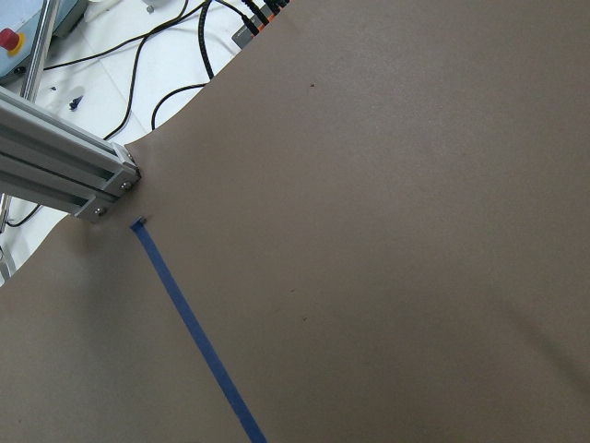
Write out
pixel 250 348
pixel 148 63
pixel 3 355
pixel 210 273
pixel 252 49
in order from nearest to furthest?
pixel 250 348, pixel 210 273, pixel 252 49, pixel 3 355, pixel 148 63

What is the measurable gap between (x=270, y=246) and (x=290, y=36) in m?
0.176

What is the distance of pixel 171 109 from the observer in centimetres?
52.3

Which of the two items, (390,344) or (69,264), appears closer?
(390,344)

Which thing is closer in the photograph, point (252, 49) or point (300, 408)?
point (300, 408)

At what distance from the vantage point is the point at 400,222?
283 millimetres

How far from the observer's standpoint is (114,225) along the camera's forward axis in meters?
0.373

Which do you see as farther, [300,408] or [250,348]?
[250,348]

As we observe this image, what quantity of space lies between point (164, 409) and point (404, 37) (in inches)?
12.87

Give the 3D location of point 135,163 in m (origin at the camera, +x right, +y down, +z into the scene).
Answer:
(-0.139, -0.049, 0.368)

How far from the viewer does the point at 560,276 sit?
0.242 metres

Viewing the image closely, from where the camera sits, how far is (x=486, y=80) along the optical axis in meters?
0.284

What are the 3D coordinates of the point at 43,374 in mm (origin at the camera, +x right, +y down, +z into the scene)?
(-217, 133, 366)

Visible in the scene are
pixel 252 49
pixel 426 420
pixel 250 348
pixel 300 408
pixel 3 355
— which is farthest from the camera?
pixel 3 355

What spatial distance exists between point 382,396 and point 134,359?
19.5 cm

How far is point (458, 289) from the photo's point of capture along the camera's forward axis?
26.0cm

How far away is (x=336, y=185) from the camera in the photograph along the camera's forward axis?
0.306 metres

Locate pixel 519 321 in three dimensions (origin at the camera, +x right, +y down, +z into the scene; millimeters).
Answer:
(128, 58, 245)

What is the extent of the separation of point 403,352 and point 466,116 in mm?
159

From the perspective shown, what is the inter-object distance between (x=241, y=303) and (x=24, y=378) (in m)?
0.222

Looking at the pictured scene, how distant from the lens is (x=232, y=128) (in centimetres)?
35.2

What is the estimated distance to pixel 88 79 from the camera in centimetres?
59.9

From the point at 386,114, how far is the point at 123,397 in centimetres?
29.2
